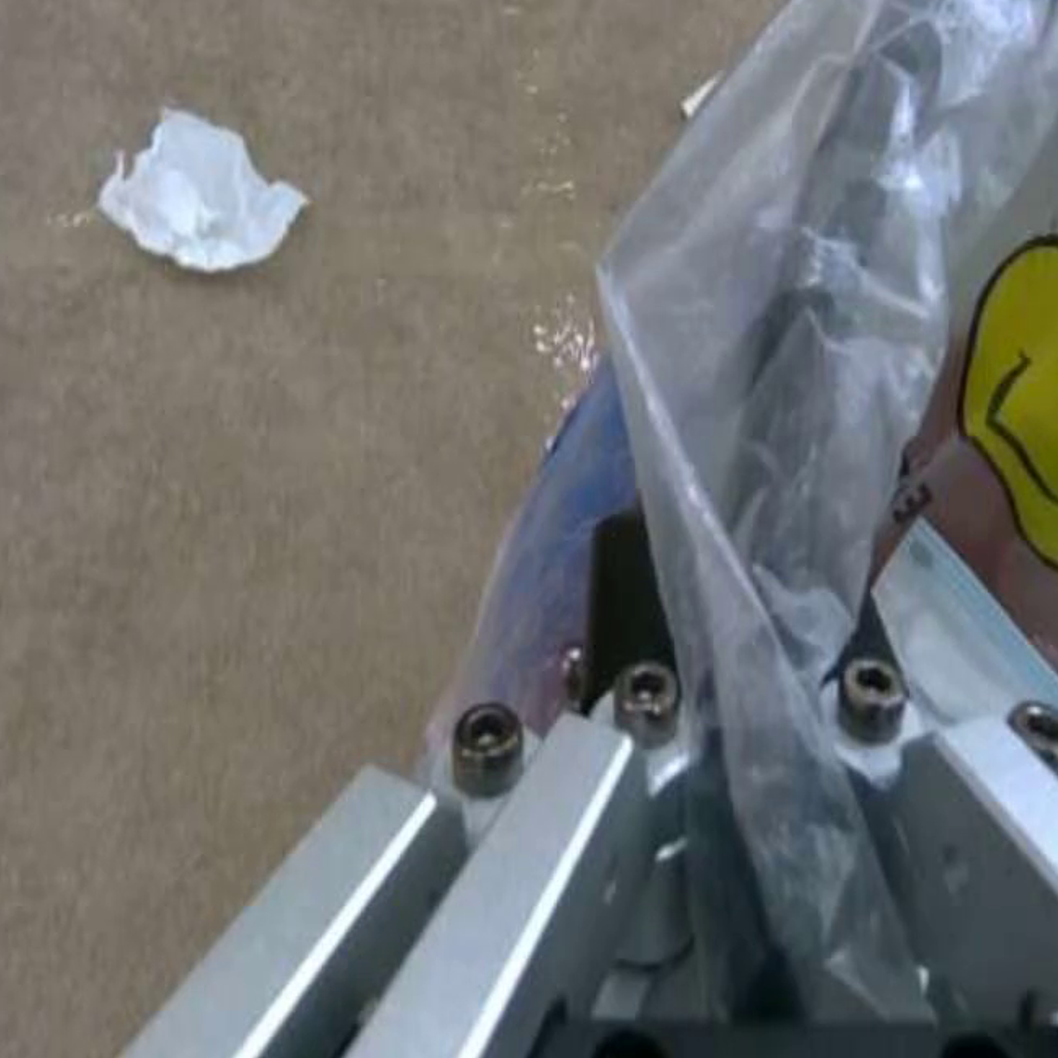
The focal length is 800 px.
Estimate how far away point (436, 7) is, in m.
0.624
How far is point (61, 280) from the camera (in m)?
0.470
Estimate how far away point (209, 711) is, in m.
0.408
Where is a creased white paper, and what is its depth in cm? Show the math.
Position in the image: (196, 204)
Edge pixels: (144, 152), (268, 255)
Span in the image = sqrt((268 - 144)^2 + (255 - 152)^2) = 161 px
True span: about 9.6 cm
Distance from the camera = focal length * true span / span in the image = 800 * 9.6 / 161 = 47.7 cm
